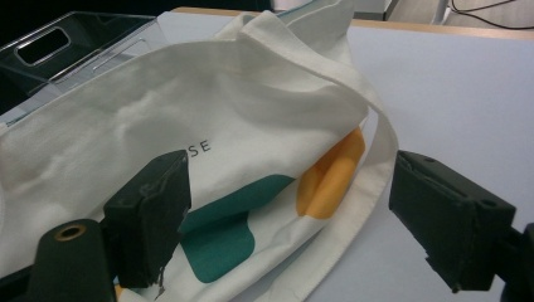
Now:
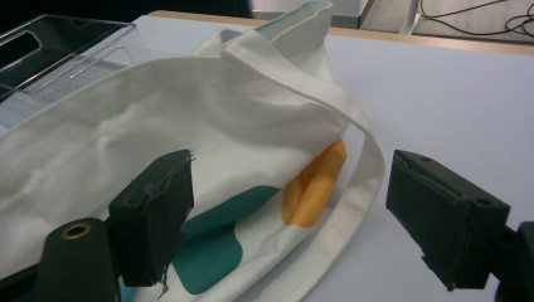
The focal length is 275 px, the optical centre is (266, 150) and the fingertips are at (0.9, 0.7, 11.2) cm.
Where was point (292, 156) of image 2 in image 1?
[308, 145]
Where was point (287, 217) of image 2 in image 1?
[302, 207]
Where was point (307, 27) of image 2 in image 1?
[327, 14]
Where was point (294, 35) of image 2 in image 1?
[313, 21]
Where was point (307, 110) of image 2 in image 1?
[324, 96]
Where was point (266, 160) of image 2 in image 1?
[281, 149]
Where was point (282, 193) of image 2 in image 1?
[298, 183]
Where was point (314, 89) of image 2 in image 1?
[329, 70]
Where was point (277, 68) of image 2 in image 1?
[293, 49]
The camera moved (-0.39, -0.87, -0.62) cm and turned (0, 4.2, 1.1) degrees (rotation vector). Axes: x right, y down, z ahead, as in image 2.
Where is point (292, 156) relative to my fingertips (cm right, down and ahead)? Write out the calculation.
Same point in image 1: (308, 145)
Lens distortion: small
Without the rotation = (308, 145) rotated by (0, -4.2, -1.1) degrees = (287, 144)
Disparity in y = 144 - 156 = -12 px
Pixels from centre = 144 - 150 = -6 px
Depth = (focal length * move down - pixels from centre * move ahead) / disparity = (275 * (-0.87) - (-6) * (-0.62)) / (-12) = (-239.25 - 3.72) / (-12) = -242.97 / (-12) = 20.2 cm
Right of the camera = (x - centre x) * depth / focal length = (292 - 266) * 20.2 / 275 = 1.9 cm
Down from the camera = (y - centre y) * depth / focal length = (156 - 150) * 20.2 / 275 = 0.4 cm
From the fingertips = (right, down, depth) - fingertips = (1.9, 0.4, 20.2) - (0.9, 0.7, 11.2) = (1.0, -0.3, 9.0) cm
If I closed now, would that point be between the fingertips? no
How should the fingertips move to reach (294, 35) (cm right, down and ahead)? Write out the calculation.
Same point in image 1: (313, 21)
Lens distortion: small, but there's too little parallax to triangulate reliably
Estimated depth ~ 22.7 cm
Right of the camera = (x - centre x) * depth / focal length = (294 - 266) * 22.7 / 275 = 2.3 cm
Down from the camera = (y - centre y) * depth / focal length = (35 - 150) * 22.7 / 275 = -9.5 cm
From the fingertips = (right, down, depth) - fingertips = (2.3, -9.5, 22.7) - (0.9, 0.7, 11.2) = (1.4, -10.2, 11.5) cm
If I closed now, would that point be between the fingertips? no
